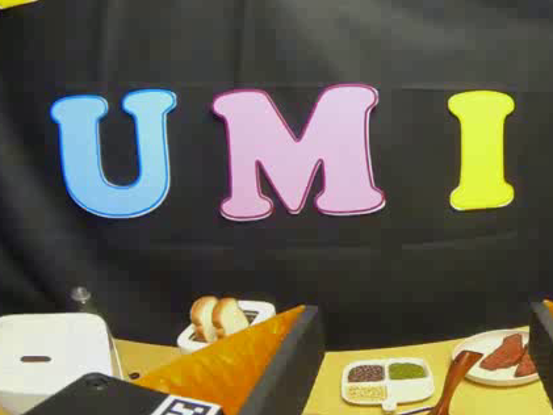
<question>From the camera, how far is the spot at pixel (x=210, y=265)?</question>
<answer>About 96.1 centimeters from the camera.</answer>
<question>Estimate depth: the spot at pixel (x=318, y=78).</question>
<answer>88.7 centimeters, roughly.</answer>
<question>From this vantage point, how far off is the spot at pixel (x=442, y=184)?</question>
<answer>It's roughly 90.0 centimeters from the lens.</answer>
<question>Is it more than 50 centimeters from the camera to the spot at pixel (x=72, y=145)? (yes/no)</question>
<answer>Yes.</answer>
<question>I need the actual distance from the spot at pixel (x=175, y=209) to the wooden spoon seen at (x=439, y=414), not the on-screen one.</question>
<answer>They're about 70.1 centimeters apart.</answer>
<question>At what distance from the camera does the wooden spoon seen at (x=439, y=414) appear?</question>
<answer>43.5 centimeters from the camera.</answer>
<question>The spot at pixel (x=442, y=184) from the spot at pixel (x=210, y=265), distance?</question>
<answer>Just about 56.9 centimeters.</answer>
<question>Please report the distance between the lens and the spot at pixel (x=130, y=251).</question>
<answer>96.2 centimeters.</answer>
